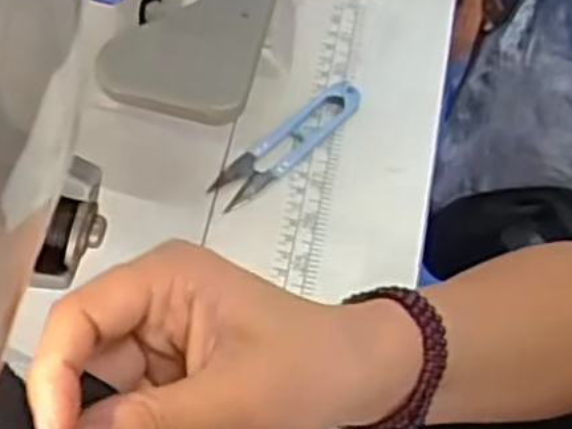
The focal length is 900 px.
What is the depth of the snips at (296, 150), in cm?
49.5
